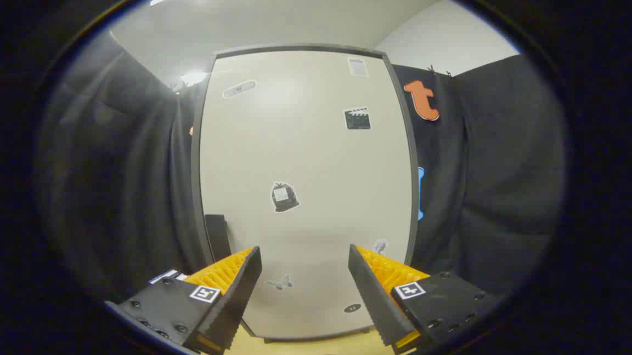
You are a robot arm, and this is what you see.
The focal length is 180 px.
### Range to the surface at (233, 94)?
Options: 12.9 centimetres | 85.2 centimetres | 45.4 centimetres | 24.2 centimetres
24.2 centimetres

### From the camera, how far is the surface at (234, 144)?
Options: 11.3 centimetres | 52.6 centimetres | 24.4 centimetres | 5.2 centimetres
24.4 centimetres

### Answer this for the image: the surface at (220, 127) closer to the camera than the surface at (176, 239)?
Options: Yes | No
Yes

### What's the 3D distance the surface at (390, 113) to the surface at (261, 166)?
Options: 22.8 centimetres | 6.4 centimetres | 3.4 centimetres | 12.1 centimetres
22.8 centimetres

